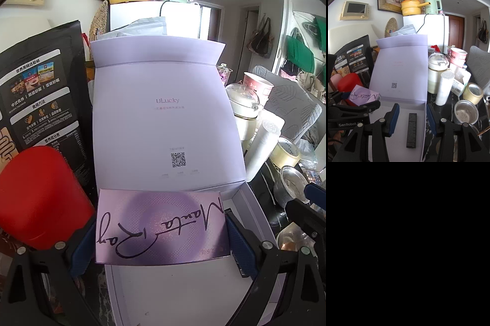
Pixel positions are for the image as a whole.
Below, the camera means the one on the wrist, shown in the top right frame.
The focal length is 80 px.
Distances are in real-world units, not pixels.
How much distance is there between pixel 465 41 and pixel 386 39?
137.21 inches

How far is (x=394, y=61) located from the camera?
290mm

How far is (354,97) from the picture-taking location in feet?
0.500

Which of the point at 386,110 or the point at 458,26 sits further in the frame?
the point at 458,26

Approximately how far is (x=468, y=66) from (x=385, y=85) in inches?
26.61

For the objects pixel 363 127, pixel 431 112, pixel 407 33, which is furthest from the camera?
pixel 407 33

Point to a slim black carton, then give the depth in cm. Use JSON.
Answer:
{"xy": [411, 129], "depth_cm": 19.1}

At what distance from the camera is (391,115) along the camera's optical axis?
8.9cm

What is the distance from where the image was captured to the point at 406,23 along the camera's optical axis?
27.34 inches

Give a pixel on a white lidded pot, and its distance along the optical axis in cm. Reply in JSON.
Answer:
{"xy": [437, 74], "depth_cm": 25.4}

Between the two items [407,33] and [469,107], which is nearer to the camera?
[469,107]

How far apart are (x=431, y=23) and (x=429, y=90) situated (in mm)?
721

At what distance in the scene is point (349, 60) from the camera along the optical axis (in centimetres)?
24.8

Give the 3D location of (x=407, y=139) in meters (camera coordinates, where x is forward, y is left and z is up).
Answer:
(0.168, 0.006, -0.160)

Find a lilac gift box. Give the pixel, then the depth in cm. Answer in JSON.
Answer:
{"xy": [402, 69], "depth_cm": 27.2}

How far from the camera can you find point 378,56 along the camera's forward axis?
318 mm

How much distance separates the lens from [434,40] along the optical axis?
0.722m

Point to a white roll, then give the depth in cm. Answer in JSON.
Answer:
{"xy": [444, 88], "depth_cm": 22.2}

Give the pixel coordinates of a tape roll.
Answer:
[473, 93]

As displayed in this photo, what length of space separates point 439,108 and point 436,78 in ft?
0.369

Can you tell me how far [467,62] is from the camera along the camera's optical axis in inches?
22.26

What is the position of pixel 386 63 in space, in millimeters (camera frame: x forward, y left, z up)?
(294, 89, 69)

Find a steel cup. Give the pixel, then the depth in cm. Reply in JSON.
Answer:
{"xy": [466, 112], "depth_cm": 21.2}
